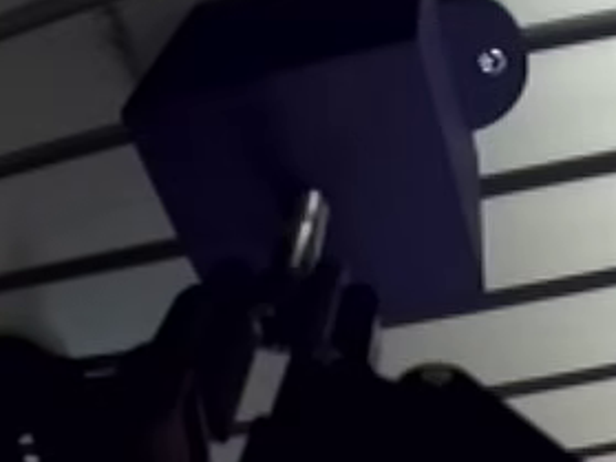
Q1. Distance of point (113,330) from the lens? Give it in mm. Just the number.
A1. 349

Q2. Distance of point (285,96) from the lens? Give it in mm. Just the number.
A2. 194

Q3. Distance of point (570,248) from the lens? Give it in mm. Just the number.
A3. 294

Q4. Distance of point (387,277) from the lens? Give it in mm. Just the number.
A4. 220

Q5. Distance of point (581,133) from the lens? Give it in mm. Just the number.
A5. 267

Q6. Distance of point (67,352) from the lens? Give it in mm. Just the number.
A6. 364

